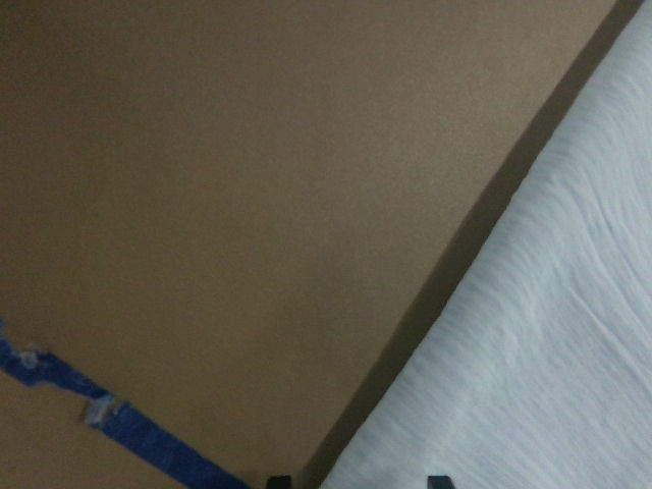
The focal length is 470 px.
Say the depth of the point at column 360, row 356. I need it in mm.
Approx. 171 millimeters.
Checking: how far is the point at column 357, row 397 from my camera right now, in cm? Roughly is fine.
Approx. 17 centimeters.
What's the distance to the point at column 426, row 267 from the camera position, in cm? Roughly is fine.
Approx. 18 centimeters.
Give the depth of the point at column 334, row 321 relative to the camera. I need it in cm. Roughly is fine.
Approx. 17 centimeters.
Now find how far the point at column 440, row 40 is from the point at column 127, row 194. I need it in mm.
Approx. 121 millimeters.
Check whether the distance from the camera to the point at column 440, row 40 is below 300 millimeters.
Yes.
